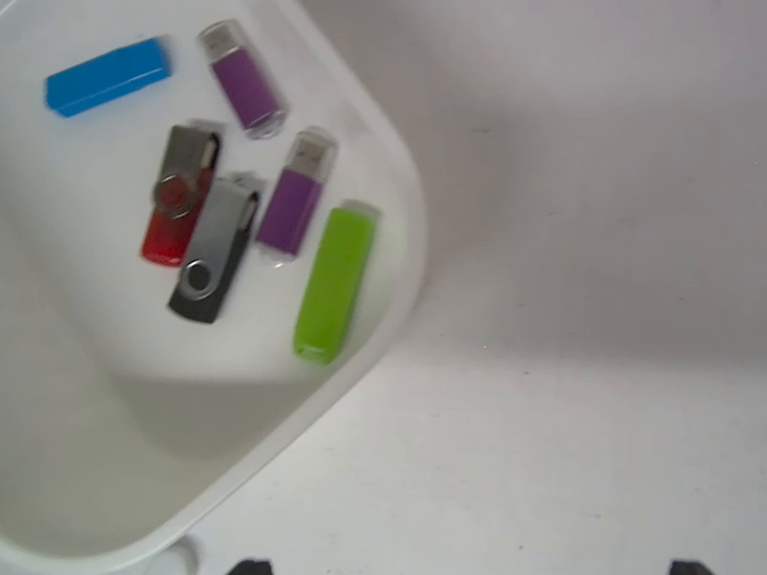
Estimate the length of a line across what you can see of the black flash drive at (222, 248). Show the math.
Real size ≈ 2.1 cm
Edge pixels: (191, 236), (243, 256)
Size in the image = √((243 − 191)² + (256 − 236)²) = 56 px
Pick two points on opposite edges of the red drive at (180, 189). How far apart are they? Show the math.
Real size ≈ 5.6 cm
Edge pixels: (159, 264), (200, 125)
Size in the image = √((200 − 159)² + (264 − 125)²) = 145 px
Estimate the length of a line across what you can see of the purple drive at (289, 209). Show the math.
Real size ≈ 5.4 cm
Edge pixels: (272, 255), (321, 130)
Size in the image = √((321 − 272)² + (255 − 130)²) = 134 px
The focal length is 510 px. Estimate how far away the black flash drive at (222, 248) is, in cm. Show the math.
Depth = focal length × real size ÷ size in the image = 510 × 2.1 ÷ 56 = 19.1 cm
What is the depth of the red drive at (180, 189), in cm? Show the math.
Depth = focal length × real size ÷ size in the image = 510 × 5.6 ÷ 145 = 19.7 cm
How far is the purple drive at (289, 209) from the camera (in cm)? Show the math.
Depth = focal length × real size ÷ size in the image = 510 × 5.4 ÷ 134 = 20.6 cm
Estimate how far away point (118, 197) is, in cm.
21.8
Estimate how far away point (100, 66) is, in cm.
21.6
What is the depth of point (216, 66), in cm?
21.5
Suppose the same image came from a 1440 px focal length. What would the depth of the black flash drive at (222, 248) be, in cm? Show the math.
Depth = focal length × real size ÷ size in the image = 1440 × 2.1 ÷ 56 = 54.0 cm
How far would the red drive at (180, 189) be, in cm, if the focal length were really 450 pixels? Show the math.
Depth = focal length × real size ÷ size in the image = 450 × 5.6 ÷ 145 = 17.4 cm
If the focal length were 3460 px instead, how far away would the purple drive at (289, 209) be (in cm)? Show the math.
Depth = focal length × real size ÷ size in the image = 3460 × 5.4 ÷ 134 = 139.4 cm
